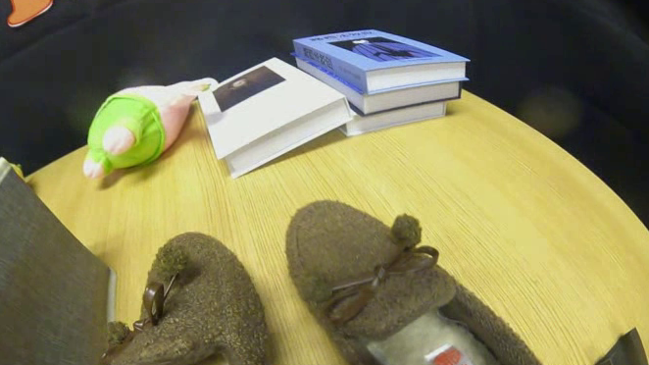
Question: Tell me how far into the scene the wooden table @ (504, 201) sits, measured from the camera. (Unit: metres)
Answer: 0.291 m

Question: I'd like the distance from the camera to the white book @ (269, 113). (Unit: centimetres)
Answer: 37.9 cm

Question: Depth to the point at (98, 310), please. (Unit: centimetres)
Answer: 19.2 cm

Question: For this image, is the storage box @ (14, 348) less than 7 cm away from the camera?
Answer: Nope

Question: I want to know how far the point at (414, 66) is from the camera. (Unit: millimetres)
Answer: 361 mm

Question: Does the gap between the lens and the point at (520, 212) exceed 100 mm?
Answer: Yep

